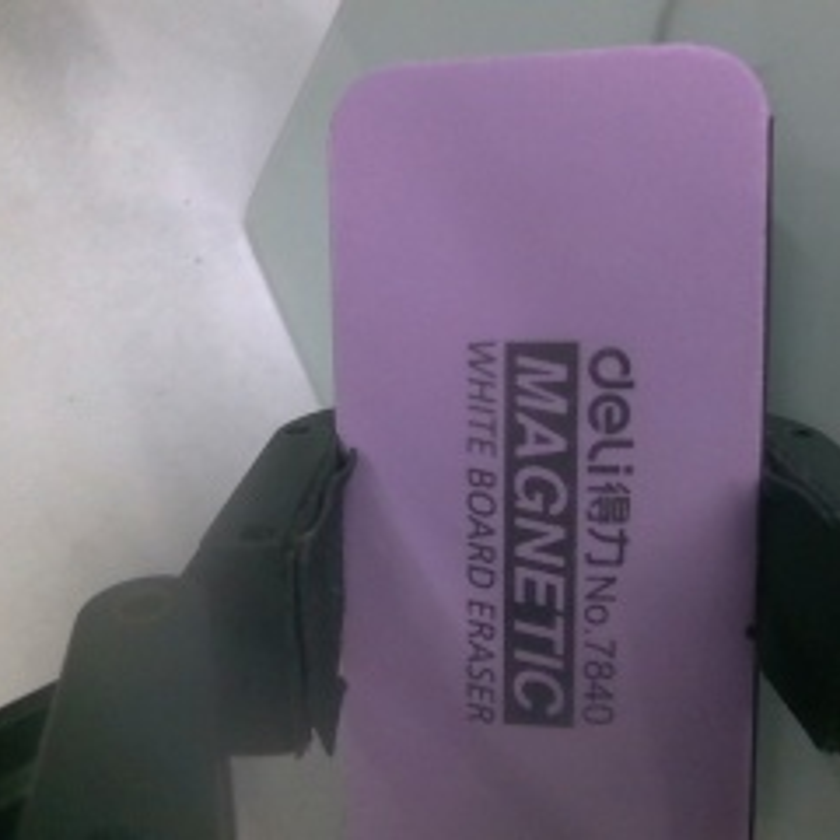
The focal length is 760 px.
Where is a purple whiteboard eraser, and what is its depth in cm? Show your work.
Position in the image: (551, 176)
Edges: (348, 442), (757, 442)
Size in pixels = 757 − 348 = 409 px
True size ≈ 4.7 cm
Distance from the camera = focal length × true size / size in pixels = 760 × 4.7 / 409 = 8.7 cm
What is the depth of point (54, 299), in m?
0.186
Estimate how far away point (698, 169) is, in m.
0.083
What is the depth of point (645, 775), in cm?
8.8
